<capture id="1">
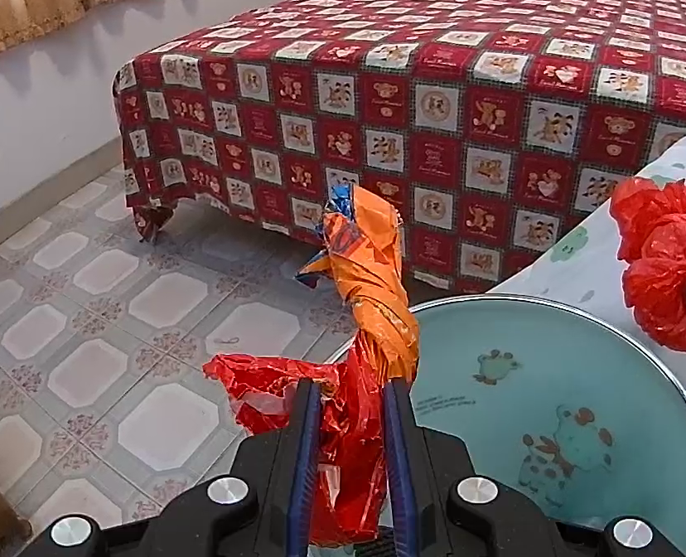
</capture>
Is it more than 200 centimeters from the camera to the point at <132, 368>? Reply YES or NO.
NO
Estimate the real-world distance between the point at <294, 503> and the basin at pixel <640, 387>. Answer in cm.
Taking depth into account, the point at <294, 503> and the basin at pixel <640, 387> are 25.6 centimeters apart.
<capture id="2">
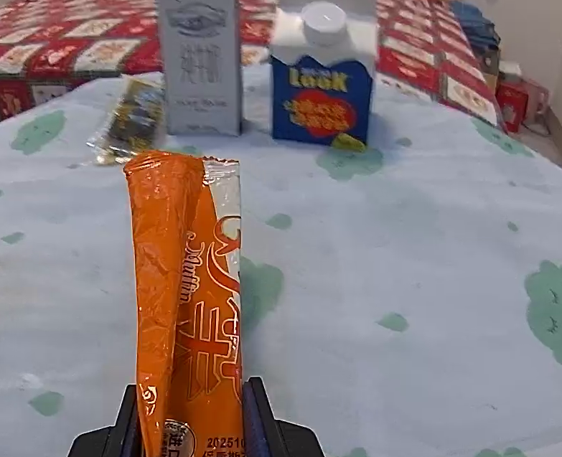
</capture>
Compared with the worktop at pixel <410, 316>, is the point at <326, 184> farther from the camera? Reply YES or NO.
YES
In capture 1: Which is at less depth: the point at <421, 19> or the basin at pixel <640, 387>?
The point at <421, 19> and the basin at pixel <640, 387> differ in depth, and the closer of them is the basin at pixel <640, 387>.
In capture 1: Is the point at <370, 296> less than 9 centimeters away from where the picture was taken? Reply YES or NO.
NO
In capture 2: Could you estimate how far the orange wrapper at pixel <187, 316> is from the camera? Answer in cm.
Measured from the camera, the orange wrapper at pixel <187, 316> is 12.4 centimeters away.
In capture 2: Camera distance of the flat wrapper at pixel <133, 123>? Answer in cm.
The flat wrapper at pixel <133, 123> sits 30.9 centimeters from the camera.
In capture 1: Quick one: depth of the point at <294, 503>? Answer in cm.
The scene depth at the point at <294, 503> is 7.7 centimeters.
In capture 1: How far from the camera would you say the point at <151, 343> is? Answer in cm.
The depth of the point at <151, 343> is 117.2 centimeters.
